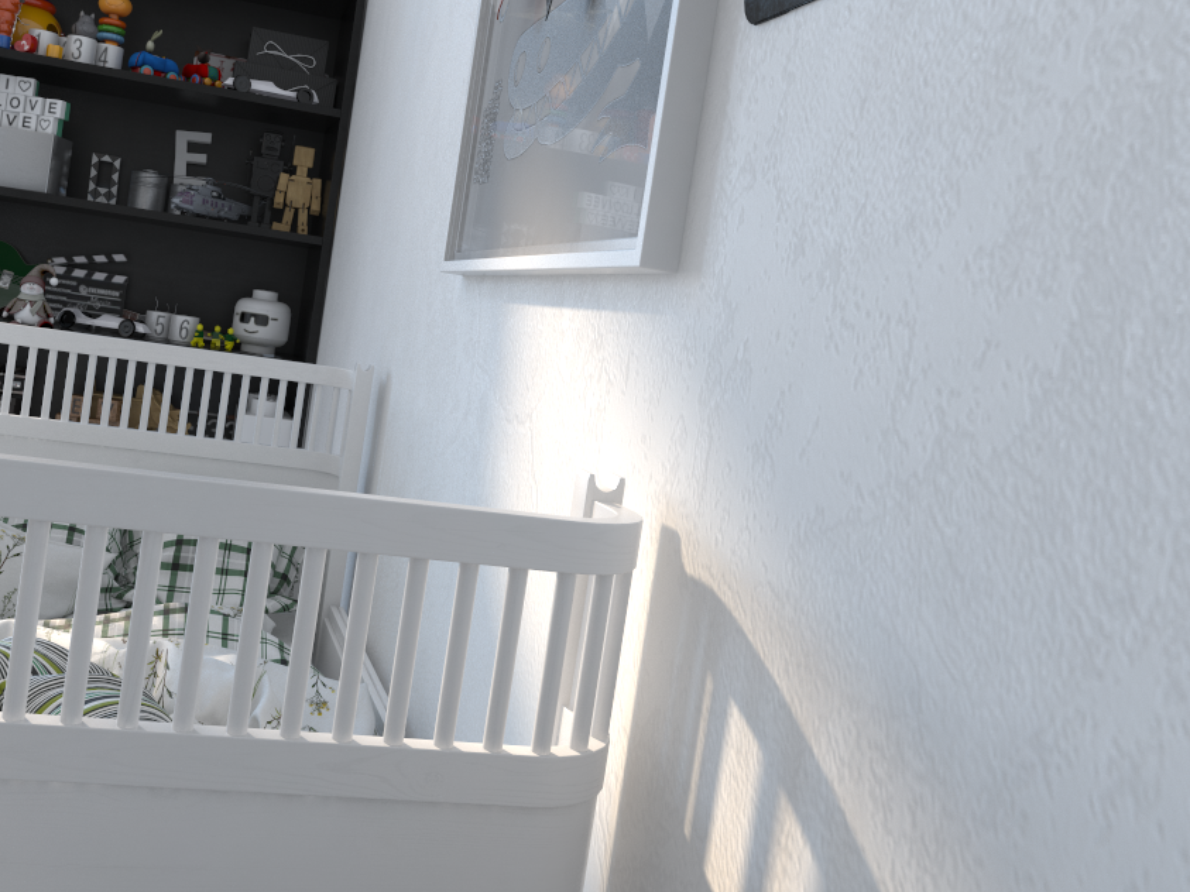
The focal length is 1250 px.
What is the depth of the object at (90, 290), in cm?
312.0
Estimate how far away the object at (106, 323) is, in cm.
299.2
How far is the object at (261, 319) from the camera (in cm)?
311.8
